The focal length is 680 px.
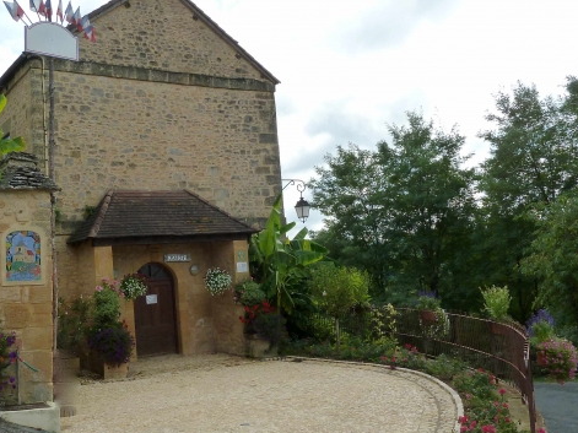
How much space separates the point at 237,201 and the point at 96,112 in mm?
3846

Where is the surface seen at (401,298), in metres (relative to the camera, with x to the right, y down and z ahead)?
(4.23, 3.10, 26.15)

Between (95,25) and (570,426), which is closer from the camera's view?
(570,426)

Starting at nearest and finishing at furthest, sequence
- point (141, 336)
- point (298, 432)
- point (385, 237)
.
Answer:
1. point (298, 432)
2. point (141, 336)
3. point (385, 237)

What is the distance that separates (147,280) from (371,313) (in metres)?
4.77

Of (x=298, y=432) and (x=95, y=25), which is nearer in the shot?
(x=298, y=432)

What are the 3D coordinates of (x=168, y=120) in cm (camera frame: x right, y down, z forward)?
(-267, -213, 1490)

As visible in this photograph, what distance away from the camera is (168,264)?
1408 cm

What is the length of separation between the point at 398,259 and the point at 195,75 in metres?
15.4

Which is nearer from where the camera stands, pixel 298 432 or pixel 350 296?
pixel 298 432

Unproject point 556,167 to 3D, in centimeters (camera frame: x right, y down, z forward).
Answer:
(1039, -192, 2760)

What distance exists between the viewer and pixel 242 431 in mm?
7835

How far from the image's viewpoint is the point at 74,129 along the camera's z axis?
44.3ft

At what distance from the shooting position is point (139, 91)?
14.5 meters

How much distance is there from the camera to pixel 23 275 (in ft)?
25.2

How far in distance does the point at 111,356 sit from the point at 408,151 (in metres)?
19.7

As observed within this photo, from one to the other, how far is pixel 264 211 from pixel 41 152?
214 inches

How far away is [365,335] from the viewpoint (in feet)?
47.0

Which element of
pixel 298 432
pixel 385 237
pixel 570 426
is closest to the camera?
pixel 298 432

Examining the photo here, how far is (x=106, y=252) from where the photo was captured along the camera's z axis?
12381 mm

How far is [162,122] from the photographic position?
1480 centimetres

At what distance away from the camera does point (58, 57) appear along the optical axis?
43.4 feet

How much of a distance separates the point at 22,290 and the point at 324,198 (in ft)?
78.4
